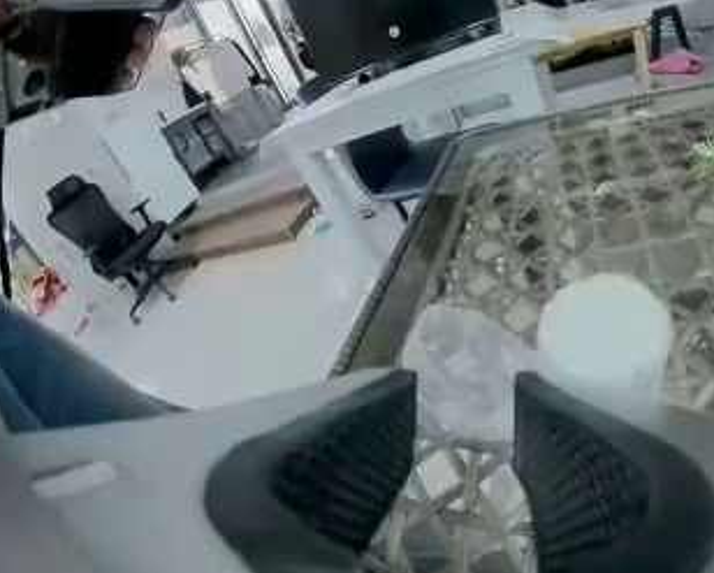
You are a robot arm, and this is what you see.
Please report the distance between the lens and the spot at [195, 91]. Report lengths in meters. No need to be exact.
3.8 m

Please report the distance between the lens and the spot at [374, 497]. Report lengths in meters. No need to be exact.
0.1 m

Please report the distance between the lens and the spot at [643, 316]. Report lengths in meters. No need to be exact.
0.1 m

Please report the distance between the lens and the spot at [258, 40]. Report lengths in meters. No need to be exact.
4.6 m

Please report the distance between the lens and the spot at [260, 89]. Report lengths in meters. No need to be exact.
4.0 m

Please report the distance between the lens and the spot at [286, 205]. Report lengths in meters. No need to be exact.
2.4 m

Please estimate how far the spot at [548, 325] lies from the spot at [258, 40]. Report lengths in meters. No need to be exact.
6.0 m

